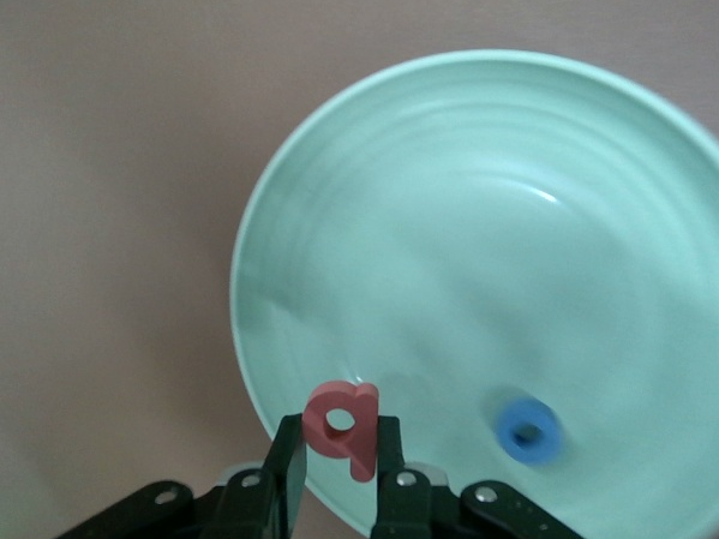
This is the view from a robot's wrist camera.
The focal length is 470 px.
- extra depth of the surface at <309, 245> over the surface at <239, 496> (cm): 8.8
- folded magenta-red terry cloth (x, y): not in the image
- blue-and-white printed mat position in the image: not in frame
